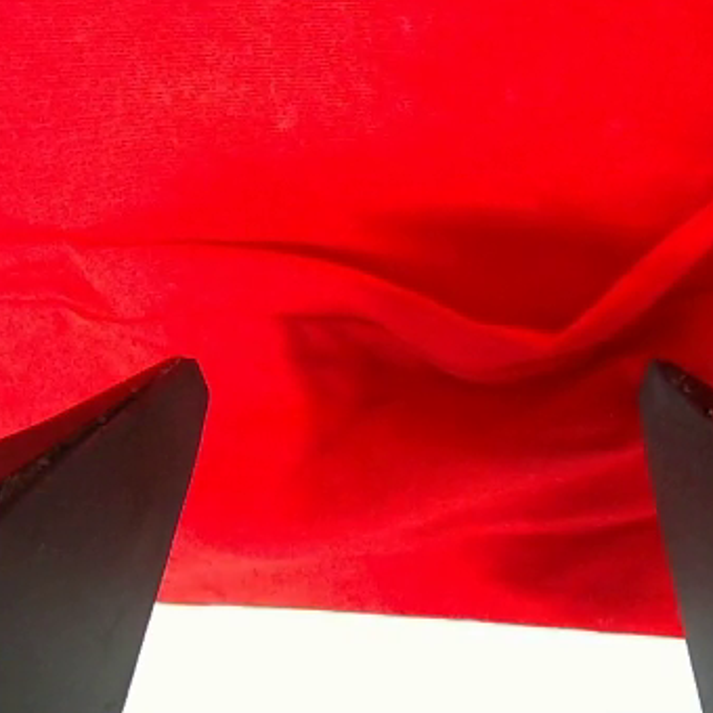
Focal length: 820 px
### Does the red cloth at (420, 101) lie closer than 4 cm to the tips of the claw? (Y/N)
N

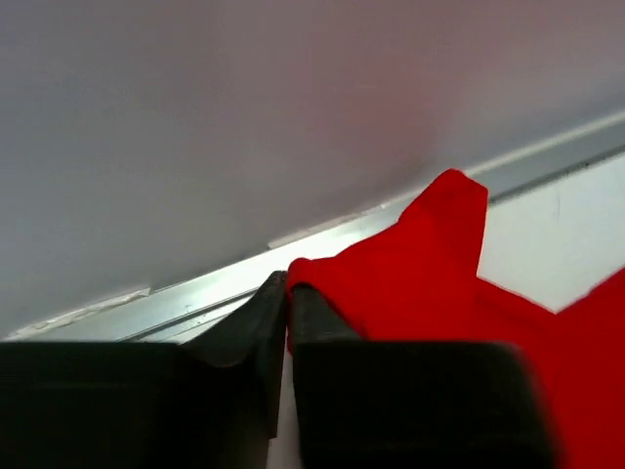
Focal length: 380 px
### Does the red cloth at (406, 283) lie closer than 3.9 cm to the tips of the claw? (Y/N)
N

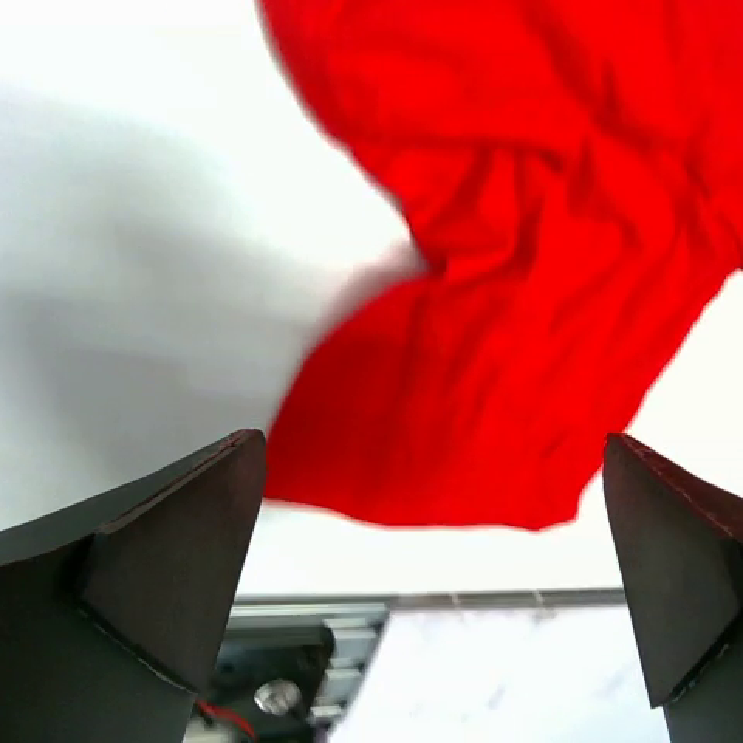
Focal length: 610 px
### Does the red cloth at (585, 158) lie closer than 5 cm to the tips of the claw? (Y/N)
N

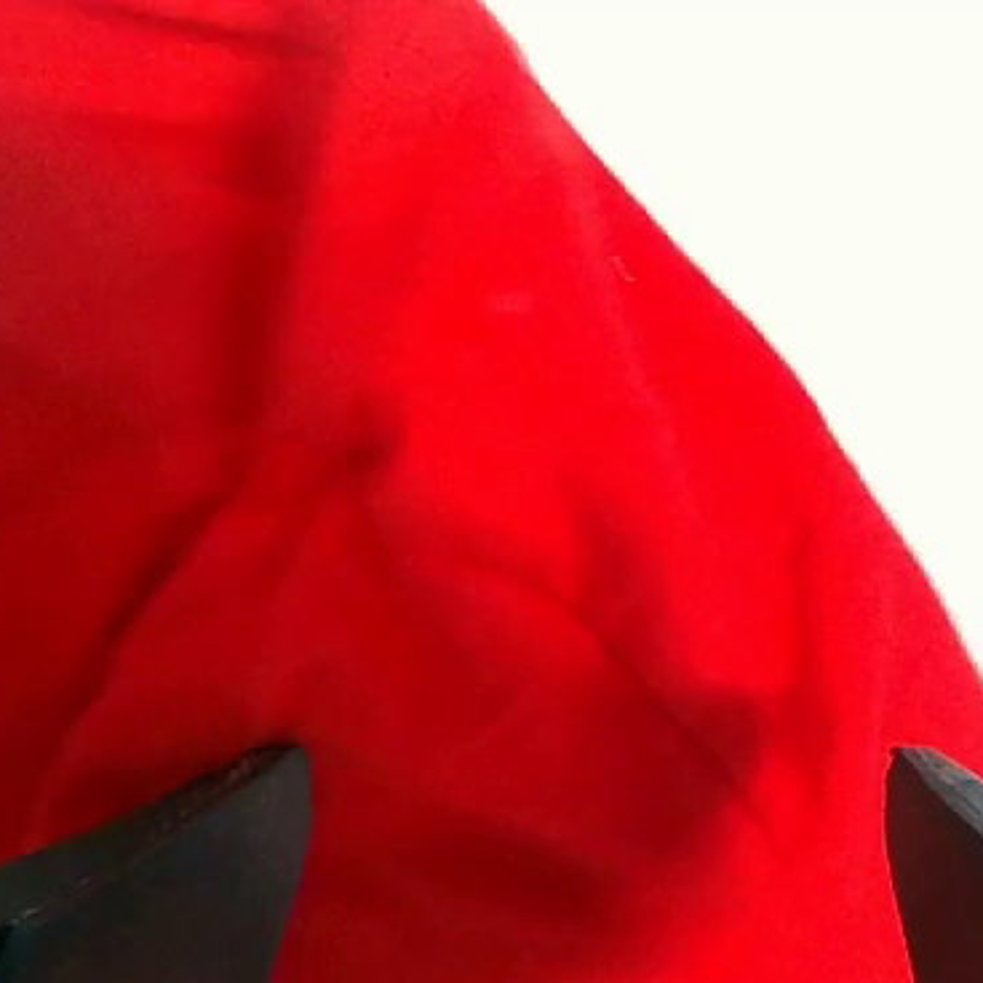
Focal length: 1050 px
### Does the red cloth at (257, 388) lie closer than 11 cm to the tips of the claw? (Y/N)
Y

